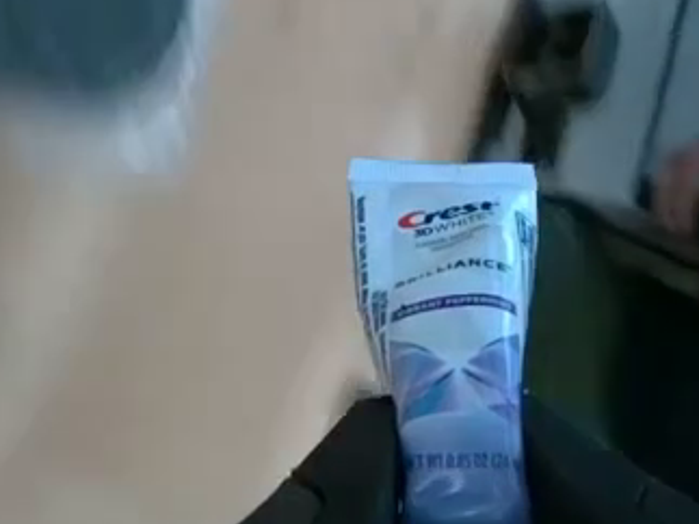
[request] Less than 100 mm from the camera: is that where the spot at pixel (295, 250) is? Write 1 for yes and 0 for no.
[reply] 0
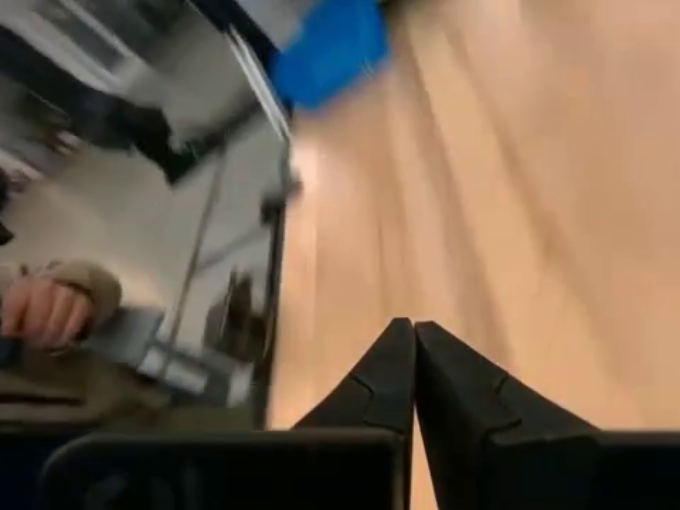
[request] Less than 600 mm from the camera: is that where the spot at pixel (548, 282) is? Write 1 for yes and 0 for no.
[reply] 1
